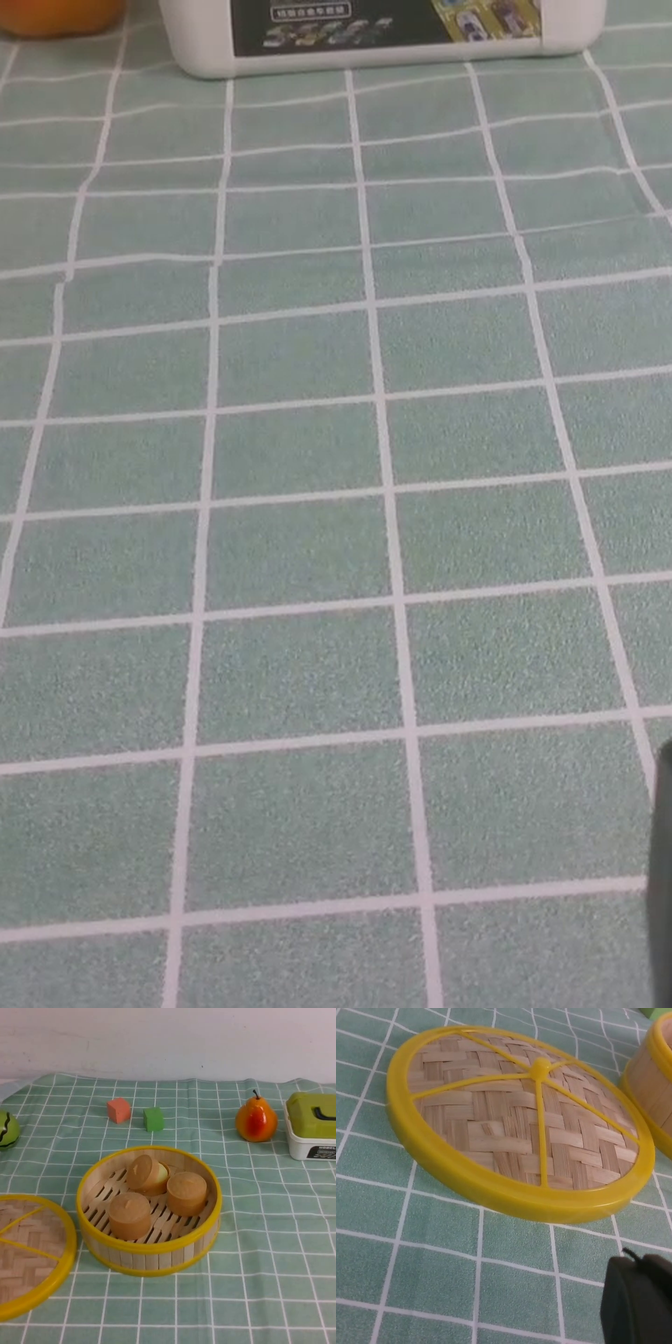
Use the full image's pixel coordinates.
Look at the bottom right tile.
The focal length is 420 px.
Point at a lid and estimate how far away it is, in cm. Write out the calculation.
Position in the image: (524, 1119)
Edges: (386, 1082), (651, 1170)
Apparent span = √((651 − 386)² + (1170 − 1082)²) = 279 px
Physical span ≈ 20.6 cm
Depth = focal length × physical span ÷ apparent span = 420 × 20.6 ÷ 279 = 31.0 cm
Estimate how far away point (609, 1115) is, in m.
0.341
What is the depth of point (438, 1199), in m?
0.263
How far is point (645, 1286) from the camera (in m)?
0.098
